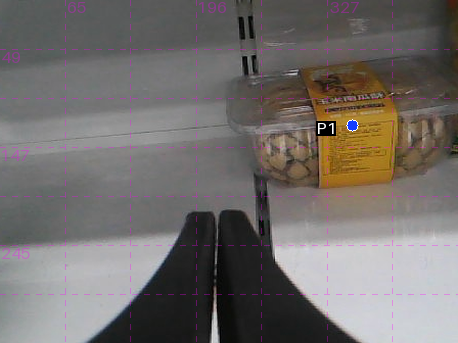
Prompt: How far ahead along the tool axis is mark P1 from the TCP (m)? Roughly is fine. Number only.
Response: 0.34

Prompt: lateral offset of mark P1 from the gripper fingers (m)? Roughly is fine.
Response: 0.13 right

